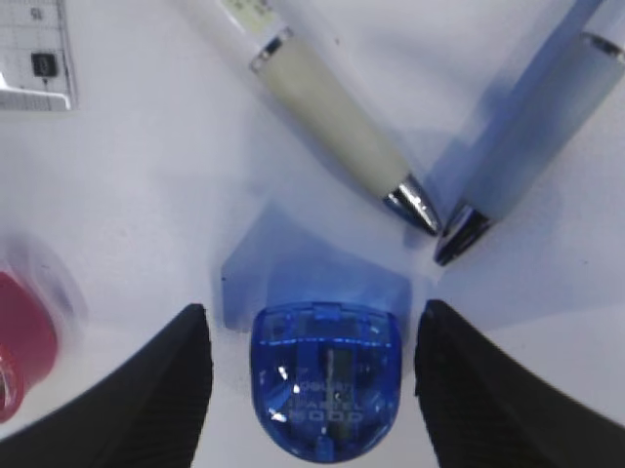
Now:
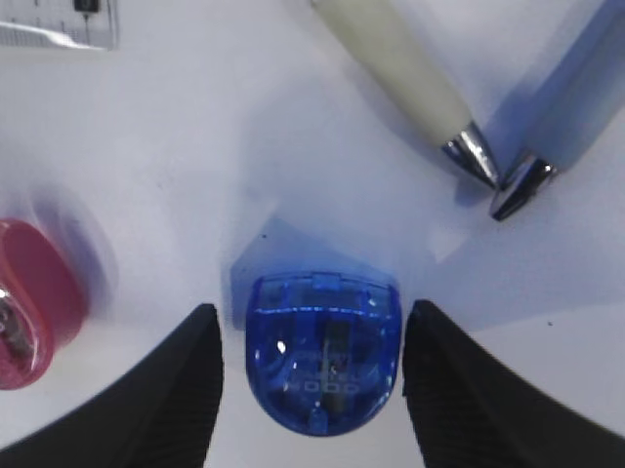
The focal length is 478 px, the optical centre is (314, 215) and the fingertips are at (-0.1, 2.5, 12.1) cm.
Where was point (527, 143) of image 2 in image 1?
[464, 195]
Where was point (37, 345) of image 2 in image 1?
[8, 387]
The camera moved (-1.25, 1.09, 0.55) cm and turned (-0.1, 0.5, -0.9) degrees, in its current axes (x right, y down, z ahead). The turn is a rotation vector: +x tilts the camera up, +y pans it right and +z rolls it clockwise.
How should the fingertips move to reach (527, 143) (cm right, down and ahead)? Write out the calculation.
In image 1: (464, 195)
Lens distortion: small
Without the rotation = (464, 195) rotated by (0.1, -0.5, 0.9) degrees = (460, 197)
Shift in x = 460 − 527 = -67 px
Pixels from centre = 460 − 314 = 146 px
Depth = (focal length × move right − pixels from centre × move ahead) ÷ shift = (478 × (-1.25) − 146 × 0.55) ÷ (-67) = (-597.5 − 80.3) ÷ (-67) = -677.8 ÷ (-67) = 10.1 cm
Right of the camera = (x − centre x) × depth ÷ focal length = (527 − 314) × 10.1 ÷ 478 = 4.5 cm
Down from the camera = (y − centre y) × depth ÷ focal length = (143 − 215) × 10.1 ÷ 478 = -1.5 cm
From the fingertips = (right, down, depth) − fingertips = (4.5, -1.5, 10.1) − (-0.1, 2.5, 12.1) = (4.6, -4.0, -2.0) cm
Would the fingertips close on that exact spot? no
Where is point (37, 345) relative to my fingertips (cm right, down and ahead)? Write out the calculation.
In image 1: (8, 387)
Lens distortion: small
Without the rotation = (8, 387) rotated by (0.1, -0.5, 0.9) degrees = (0, 382)
Shift in x = 0 − 37 = -37 px
Pixels from centre = 0 − 314 = -314 px
Depth = (focal length × move right − pixels from centre × move ahead) ÷ shift = (478 × (-1.25) − (-314) × 0.55) ÷ (-37) = (-597.5 − (-172.7)) ÷ (-37) = -424.8 ÷ (-37) = 11.5 cm
Right of the camera = (x − centre x) × depth ÷ focal length = (37 − 314) × 11.5 ÷ 478 = -6.7 cm
Down from the camera = (y − centre y) × depth ÷ focal length = (345 − 215) × 11.5 ÷ 478 = 3.1 cm
From the fingertips = (right, down, depth) − fingertips = (-6.7, 3.1, 11.5) − (-0.1, 2.5, 12.1) = (-6.6, 0.6, -0.6) cm
Would the fingertips close on that exact spot? no
